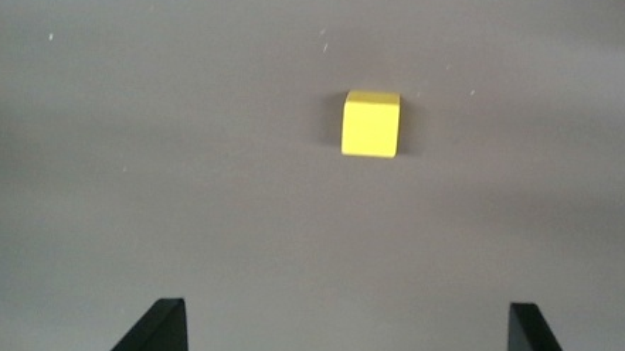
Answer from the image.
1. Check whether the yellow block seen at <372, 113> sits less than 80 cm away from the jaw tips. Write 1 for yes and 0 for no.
1
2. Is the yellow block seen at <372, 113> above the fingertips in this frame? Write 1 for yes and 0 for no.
1
